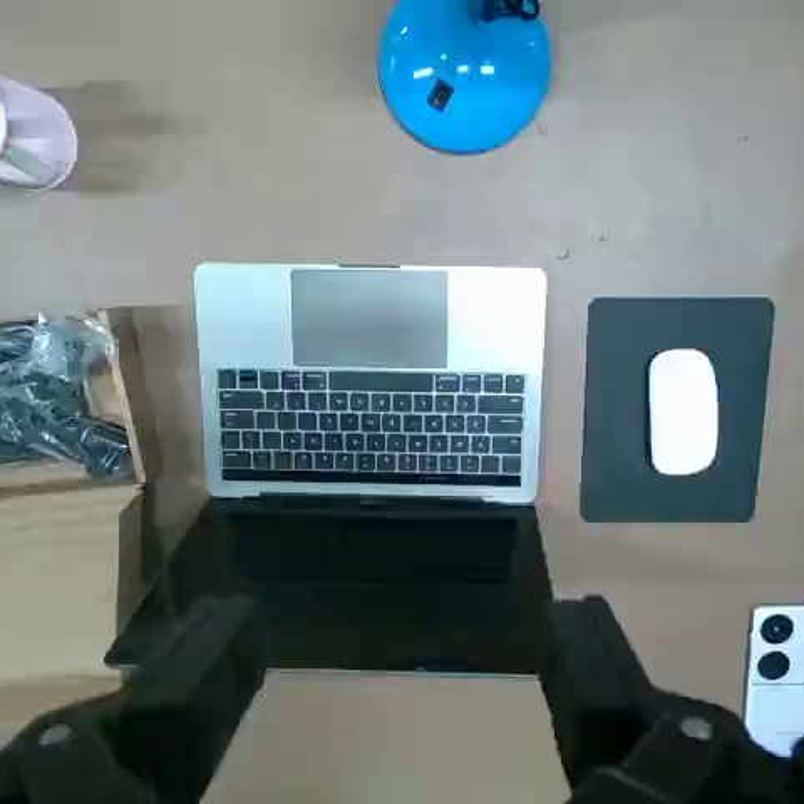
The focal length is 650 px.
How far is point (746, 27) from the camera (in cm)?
51.9
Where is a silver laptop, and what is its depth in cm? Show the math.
Location: (386, 381)
Edge pixels: (202, 381), (542, 385)
Size in the image = sqrt((542 - 202)^2 + (385 - 381)^2) = 340 px
Actual size: about 30.5 cm
Depth = focal length * actual size / size in the image = 650 * 30.5 / 340 = 58.3 cm
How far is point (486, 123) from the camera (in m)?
0.53
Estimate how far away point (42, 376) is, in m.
0.54
